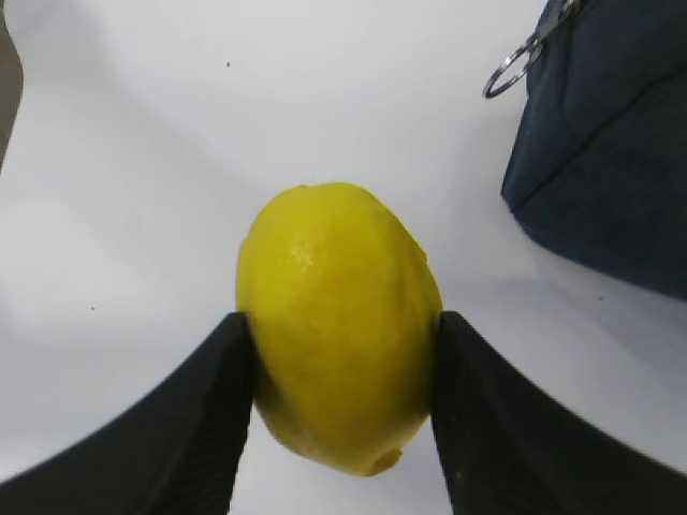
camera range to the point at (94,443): 70 millimetres.
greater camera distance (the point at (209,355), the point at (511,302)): The point at (511,302).
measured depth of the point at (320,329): 104 millimetres.
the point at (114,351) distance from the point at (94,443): 192 millimetres.
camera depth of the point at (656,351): 251 millimetres.
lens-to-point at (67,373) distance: 243 millimetres.
